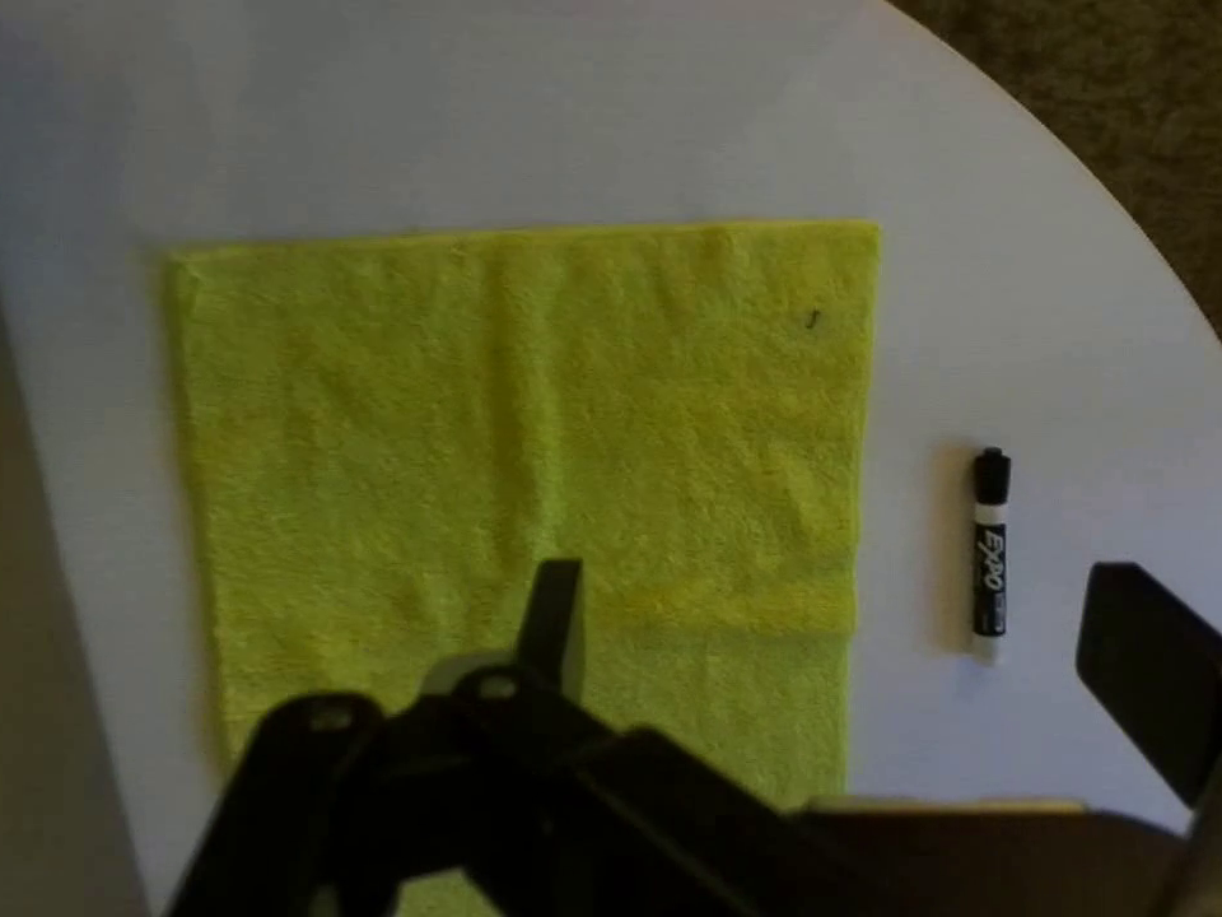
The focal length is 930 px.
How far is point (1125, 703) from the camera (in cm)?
14.6
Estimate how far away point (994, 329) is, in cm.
47.7
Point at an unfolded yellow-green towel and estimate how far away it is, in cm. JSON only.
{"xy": [654, 434], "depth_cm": 44.8}
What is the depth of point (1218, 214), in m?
1.364
